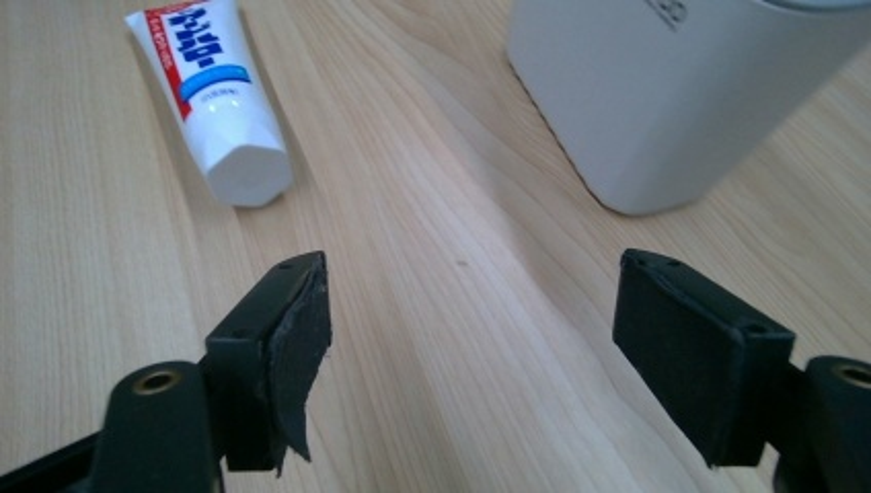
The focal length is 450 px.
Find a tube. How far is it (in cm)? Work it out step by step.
Pixel: (214, 101)
Edge pixels: (177, 118), (260, 78)
Span in the image = √((260 − 177)² + (118 − 78)²) = 92 px
Physical span ≈ 4.2 cm
Depth = focal length × physical span / span in the image = 450 × 4.2 / 92 = 20.5 cm
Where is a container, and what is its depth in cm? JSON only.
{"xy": [674, 97], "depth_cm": 15.3}
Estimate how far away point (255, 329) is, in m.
0.067
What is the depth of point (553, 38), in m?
0.213
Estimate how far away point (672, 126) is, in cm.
16.1
